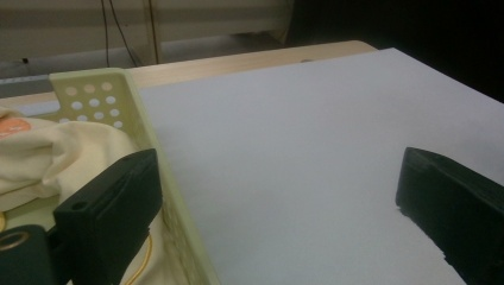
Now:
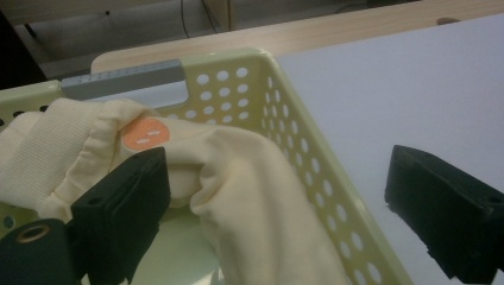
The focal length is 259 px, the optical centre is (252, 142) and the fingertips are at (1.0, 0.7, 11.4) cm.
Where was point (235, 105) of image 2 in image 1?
[108, 114]
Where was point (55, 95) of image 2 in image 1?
out of view
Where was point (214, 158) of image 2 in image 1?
[64, 140]
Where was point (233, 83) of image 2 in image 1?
[101, 95]
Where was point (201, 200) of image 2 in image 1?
[51, 173]
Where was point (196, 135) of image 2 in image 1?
[50, 126]
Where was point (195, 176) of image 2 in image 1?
[50, 157]
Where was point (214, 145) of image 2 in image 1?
[66, 132]
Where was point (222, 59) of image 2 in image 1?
[87, 75]
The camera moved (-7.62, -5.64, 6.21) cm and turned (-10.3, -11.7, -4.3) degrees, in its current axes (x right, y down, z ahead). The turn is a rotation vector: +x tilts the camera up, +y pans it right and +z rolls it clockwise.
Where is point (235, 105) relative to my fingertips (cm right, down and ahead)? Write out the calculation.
In image 1: (108, 114)
Lens distortion: small
Corrected for the turn = (108, 114) rotated by (10.3, 11.7, 4.3) degrees = (171, 61)
Parallax in x = 171 - 235 = -64 px
Pixels from centre = 171 - 252 = -81 px
Depth = (focal length * move right - pixels from centre * move ahead) / parallax = (259 * (-7.62) - (-81) * 6.21) / (-64) = (-1973.58 - (-503.01)) / (-64) = -1470.57 / (-64) = 23.0 cm
Right of the camera = (x - centre x) * depth / focal length = (235 - 252) * 23.0 / 259 = -1.5 cm
Down from the camera = (y - centre y) * depth / focal length = (105 - 142) * 23.0 / 259 = -3.3 cm
From the fingertips = (right, down, depth) - fingertips = (-1.5, -3.3, 23.0) - (1.0, 0.7, 11.4) = (-2.5, -4.0, 11.6) cm
Between the fingers? no
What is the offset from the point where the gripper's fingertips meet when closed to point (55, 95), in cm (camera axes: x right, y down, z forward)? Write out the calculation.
In image 1: out of view, so can't triangulate
Depth ≈ 16.7 cm
Right of the camera ≈ -12.9 cm
Down from the camera ≈ -3.1 cm
From the fingertips = (right, down, depth) - fingertips = (-12.9, -3.1, 16.7) - (1.0, 0.7, 11.4) = (-13.9, -3.8, 5.3) cm
Between the fingers? no
